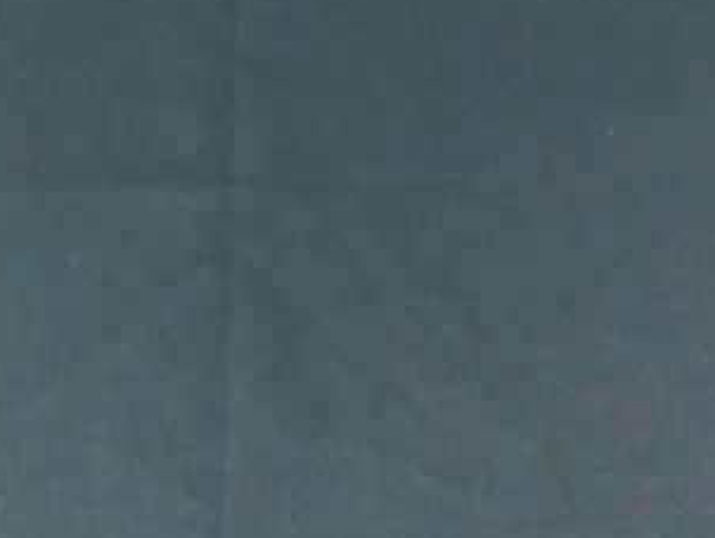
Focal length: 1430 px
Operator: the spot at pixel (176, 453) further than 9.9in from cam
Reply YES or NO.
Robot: YES
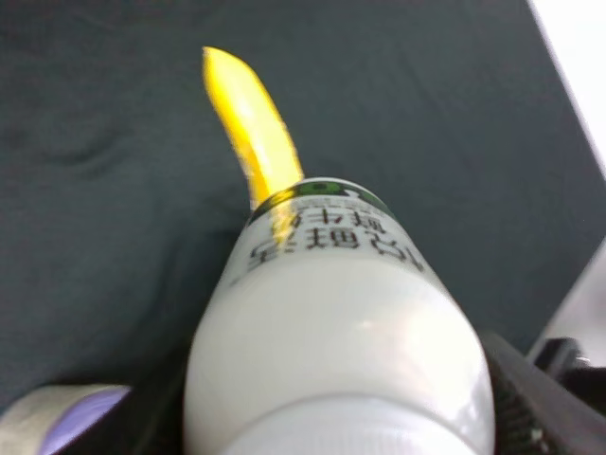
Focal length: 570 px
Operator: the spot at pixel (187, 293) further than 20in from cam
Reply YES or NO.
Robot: NO
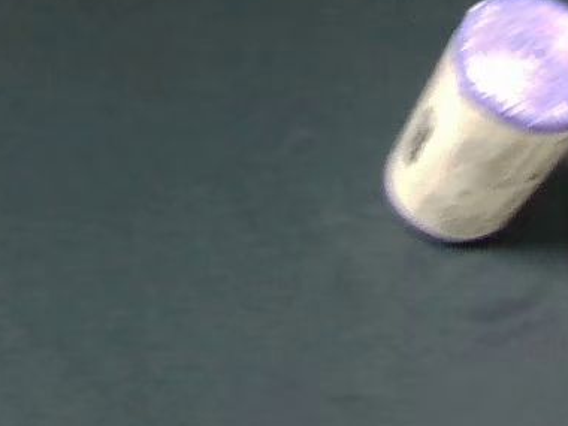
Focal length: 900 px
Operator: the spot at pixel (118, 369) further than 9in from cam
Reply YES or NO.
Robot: YES
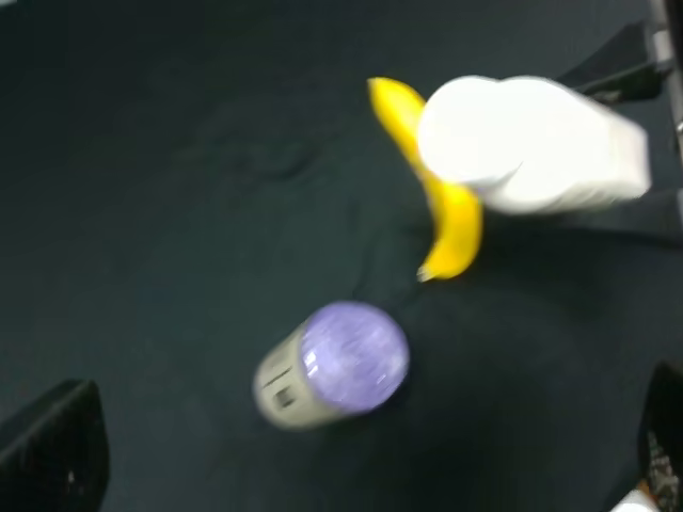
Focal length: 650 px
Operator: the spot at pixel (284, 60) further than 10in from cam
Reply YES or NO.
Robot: YES
